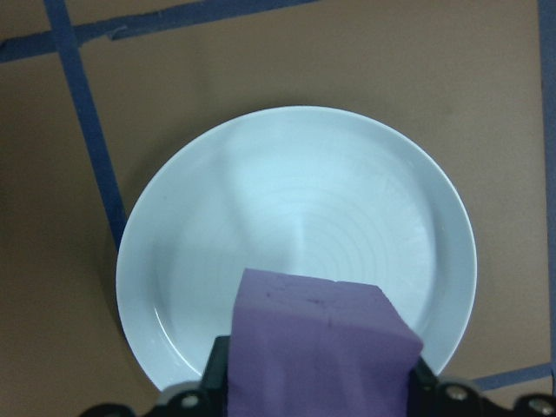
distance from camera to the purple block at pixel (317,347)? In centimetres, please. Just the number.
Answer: 12.7
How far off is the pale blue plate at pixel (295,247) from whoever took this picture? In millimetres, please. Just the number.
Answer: 226
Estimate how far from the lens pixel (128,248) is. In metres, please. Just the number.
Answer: 0.212
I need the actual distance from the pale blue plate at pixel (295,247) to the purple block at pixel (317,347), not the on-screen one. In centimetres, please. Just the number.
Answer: 10.2
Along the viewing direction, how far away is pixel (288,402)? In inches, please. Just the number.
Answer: 5.0
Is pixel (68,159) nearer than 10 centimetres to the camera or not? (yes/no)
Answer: no
